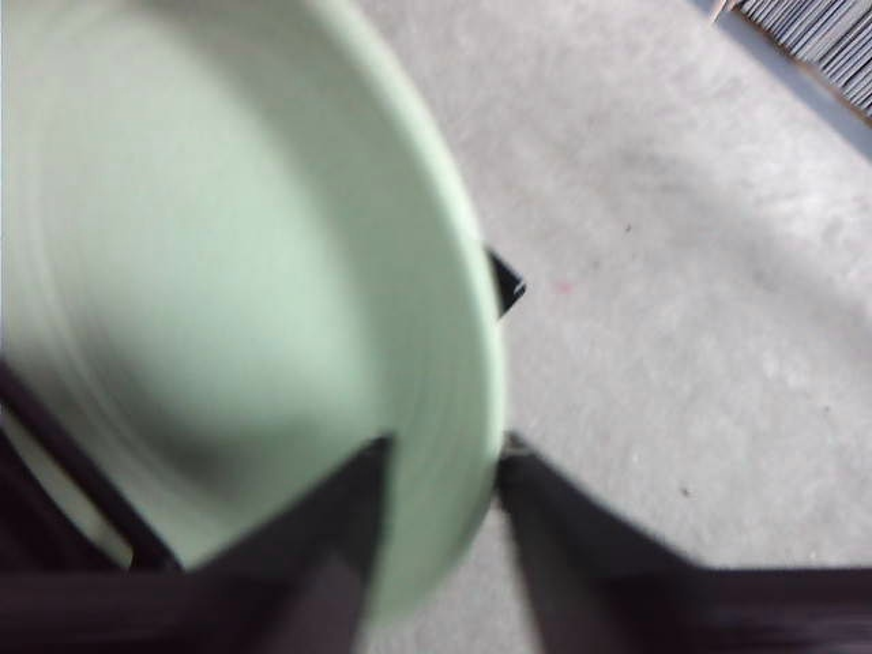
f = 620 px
The green plate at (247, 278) lies at roughly 6.1in from the camera.
Relative to the gripper, the green plate is on the left.
Judging by the wrist camera, the tool tip reaches alignment with the green plate by moving up.
